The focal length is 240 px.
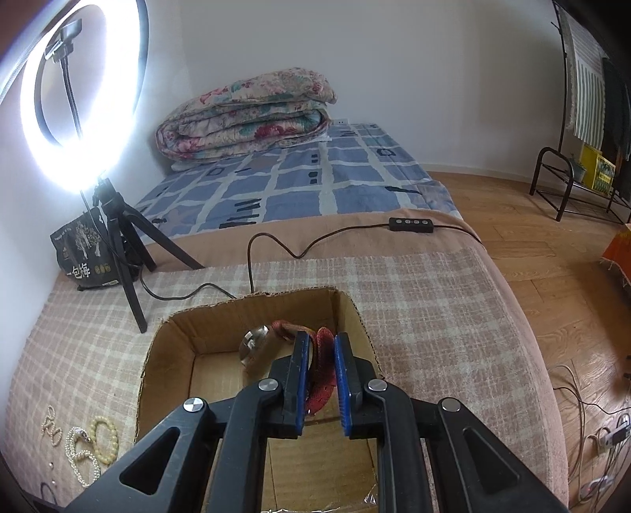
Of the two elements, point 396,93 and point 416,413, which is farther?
point 396,93

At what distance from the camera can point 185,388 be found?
0.603 feet

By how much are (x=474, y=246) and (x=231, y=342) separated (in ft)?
1.117

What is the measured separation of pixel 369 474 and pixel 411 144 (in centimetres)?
151.0

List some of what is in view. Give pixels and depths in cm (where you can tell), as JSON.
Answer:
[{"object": "folded quilt", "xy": [245, 115], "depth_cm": 74.1}, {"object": "lit ring light", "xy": [34, 130]}, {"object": "watch", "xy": [256, 343], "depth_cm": 13.4}]

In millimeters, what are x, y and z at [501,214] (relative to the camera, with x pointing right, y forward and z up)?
(915, 933, 300)

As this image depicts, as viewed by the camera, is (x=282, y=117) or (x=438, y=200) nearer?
(x=438, y=200)

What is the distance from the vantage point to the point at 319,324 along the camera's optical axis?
0.692ft

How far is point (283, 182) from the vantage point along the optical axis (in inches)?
22.53

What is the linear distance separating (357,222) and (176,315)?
28.1 cm

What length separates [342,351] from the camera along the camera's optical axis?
0.098 m

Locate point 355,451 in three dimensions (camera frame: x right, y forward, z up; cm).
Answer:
(2.9, 14.6, -13.4)

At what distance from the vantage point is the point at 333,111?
111.1 cm

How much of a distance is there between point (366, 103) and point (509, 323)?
4.320ft

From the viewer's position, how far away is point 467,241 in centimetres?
30.7

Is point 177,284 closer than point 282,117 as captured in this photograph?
Yes

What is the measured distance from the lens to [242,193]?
55.7cm

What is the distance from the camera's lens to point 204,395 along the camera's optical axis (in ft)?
0.616
